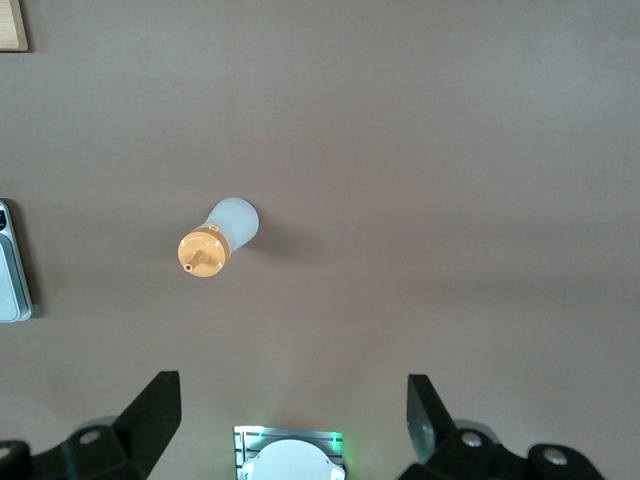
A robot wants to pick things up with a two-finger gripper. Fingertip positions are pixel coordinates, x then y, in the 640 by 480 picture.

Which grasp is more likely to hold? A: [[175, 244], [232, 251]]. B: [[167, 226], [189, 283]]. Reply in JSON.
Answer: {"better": "A", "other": "slips"}

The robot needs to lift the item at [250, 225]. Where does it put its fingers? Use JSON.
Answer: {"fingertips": [[172, 249], [235, 248]]}

